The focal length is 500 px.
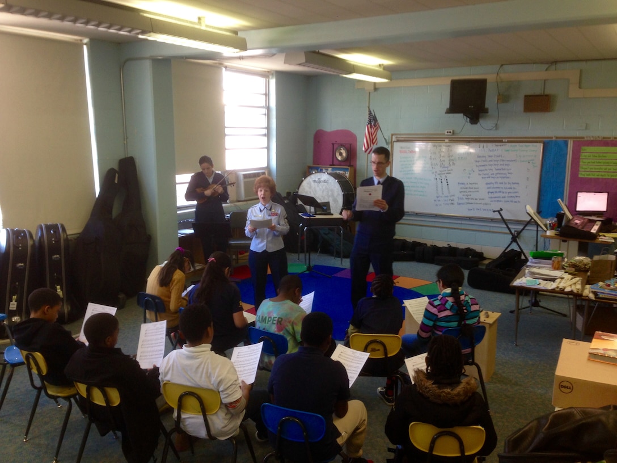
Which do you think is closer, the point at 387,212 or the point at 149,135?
the point at 387,212

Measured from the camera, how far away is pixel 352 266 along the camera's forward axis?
4.44 metres

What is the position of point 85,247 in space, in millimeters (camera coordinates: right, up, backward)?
(-2241, -157, -5059)

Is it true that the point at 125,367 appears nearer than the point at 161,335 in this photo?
Yes

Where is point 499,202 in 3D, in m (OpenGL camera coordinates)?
(2.74, 0.41, -7.22)

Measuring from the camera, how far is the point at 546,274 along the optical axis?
4.27m

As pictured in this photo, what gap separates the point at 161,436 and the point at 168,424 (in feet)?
0.28

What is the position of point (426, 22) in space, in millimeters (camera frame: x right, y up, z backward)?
(910, 1611, -3895)

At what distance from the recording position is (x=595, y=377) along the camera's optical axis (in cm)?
222

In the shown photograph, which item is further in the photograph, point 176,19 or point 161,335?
point 176,19

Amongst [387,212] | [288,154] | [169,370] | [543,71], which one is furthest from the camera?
[288,154]

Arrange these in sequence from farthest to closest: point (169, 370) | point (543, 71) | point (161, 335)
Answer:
1. point (543, 71)
2. point (161, 335)
3. point (169, 370)

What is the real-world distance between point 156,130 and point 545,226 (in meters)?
4.55

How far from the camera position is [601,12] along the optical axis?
3.27 meters

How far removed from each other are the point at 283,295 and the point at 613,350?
1.75 metres

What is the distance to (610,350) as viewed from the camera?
8.03 feet

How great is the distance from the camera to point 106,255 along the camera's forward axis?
5.27 metres

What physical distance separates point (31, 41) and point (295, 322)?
400 cm

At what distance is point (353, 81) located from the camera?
26.8ft

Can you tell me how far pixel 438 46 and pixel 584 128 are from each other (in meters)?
2.45

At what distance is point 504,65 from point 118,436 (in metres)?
6.44

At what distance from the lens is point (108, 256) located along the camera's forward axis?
5.28 meters

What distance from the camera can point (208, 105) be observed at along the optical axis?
6953 millimetres
